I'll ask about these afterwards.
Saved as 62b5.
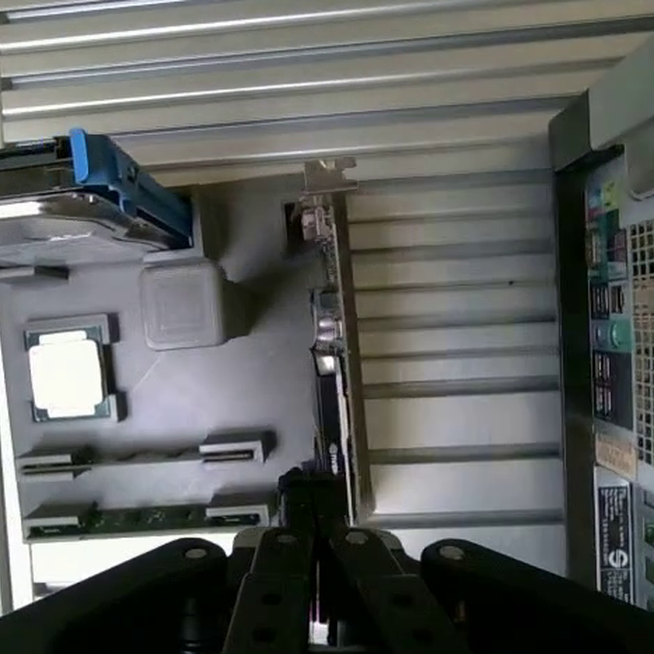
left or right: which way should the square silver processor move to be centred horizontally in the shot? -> right
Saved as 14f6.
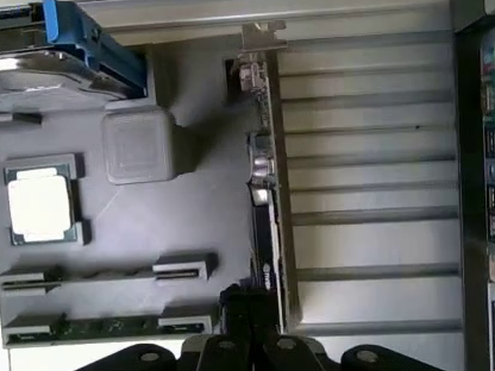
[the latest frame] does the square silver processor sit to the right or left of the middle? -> left
